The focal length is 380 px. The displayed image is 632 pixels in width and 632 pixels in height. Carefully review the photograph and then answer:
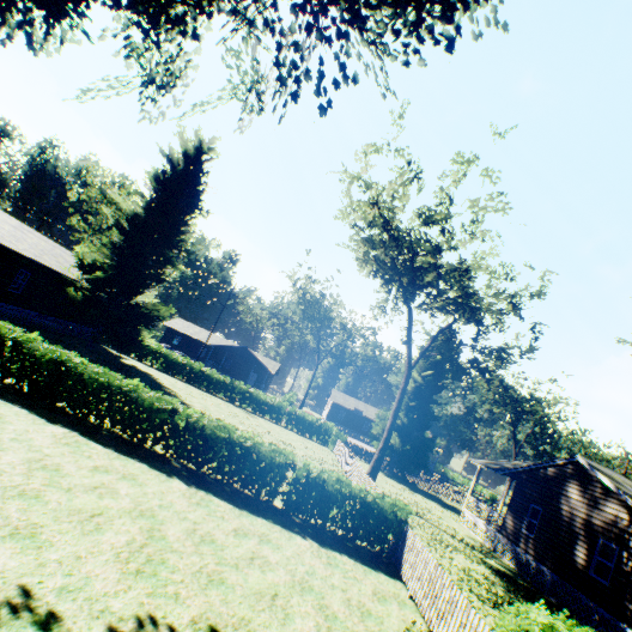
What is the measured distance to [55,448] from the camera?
32.7 feet

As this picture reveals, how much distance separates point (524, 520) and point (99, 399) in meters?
22.3

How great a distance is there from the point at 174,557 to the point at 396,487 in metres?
26.5

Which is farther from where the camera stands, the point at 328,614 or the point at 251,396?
the point at 251,396

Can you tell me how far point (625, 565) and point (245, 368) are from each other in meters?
58.8

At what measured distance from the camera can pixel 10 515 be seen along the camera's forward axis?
654 cm

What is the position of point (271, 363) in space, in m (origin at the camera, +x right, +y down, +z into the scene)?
(-8.34, 9.11, 71.30)

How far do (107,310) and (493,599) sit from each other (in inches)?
1189

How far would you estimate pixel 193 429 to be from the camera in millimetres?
12784

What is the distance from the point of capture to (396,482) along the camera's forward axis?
33243 mm

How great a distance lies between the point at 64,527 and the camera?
685 cm

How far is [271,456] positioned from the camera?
12.8 m

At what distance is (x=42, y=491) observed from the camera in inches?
303

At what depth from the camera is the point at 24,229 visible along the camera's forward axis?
29553 millimetres

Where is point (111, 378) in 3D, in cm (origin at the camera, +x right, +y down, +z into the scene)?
(-693, 219, 1303)

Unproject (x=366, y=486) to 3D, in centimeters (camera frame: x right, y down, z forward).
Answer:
(260, 875, 1899)

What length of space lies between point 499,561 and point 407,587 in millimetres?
13211

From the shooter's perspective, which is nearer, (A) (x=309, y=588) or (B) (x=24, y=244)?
(A) (x=309, y=588)

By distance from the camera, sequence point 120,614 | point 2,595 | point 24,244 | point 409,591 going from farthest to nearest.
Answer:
1. point 24,244
2. point 409,591
3. point 120,614
4. point 2,595

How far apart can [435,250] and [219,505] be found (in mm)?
20147

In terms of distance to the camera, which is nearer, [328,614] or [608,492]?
[328,614]

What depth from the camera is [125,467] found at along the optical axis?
421 inches

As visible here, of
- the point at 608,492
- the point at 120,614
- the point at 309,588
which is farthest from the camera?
the point at 608,492
